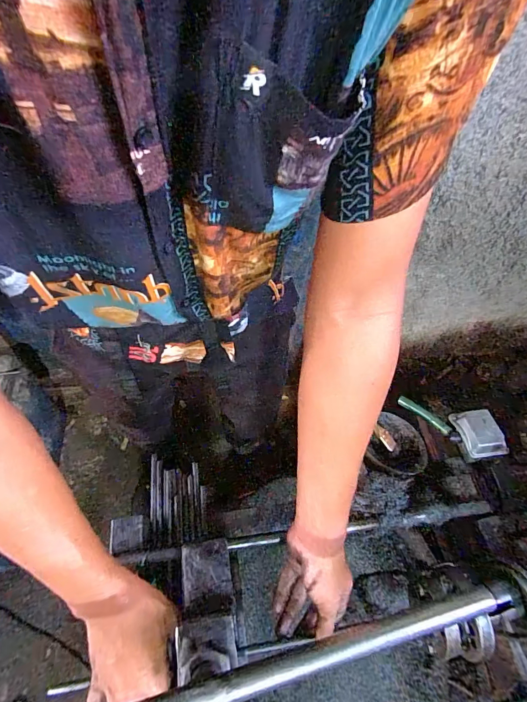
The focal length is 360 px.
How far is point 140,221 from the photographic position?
23.9 centimetres

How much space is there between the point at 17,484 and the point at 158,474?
0.299 metres

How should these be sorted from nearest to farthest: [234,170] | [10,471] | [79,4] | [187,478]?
[79,4]
[234,170]
[10,471]
[187,478]

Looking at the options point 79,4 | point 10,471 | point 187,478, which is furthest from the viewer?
point 187,478

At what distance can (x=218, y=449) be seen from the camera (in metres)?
0.583

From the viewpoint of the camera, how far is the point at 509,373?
1.373 meters

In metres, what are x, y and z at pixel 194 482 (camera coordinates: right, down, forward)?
(-0.107, 0.204, 0.566)

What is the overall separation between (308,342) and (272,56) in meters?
0.210

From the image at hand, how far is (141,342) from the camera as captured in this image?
48.5 centimetres

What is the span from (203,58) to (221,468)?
52.1 cm

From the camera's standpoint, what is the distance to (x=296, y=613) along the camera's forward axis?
0.418 m

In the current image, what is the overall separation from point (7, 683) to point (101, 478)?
84.3 cm

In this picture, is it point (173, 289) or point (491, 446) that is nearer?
point (173, 289)

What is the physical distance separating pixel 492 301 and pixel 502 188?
18.95 inches

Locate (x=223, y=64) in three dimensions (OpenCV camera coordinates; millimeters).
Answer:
(-19, -135, 172)

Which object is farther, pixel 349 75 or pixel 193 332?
pixel 193 332

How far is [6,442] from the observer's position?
0.281 meters

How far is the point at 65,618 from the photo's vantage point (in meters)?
1.000

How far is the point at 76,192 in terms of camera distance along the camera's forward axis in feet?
0.673

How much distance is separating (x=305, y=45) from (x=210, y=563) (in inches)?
19.28

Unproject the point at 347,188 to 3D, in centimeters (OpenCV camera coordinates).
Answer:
(5.4, -10.5, 23.6)

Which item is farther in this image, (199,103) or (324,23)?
(199,103)

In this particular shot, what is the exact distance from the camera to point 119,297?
1.001 ft
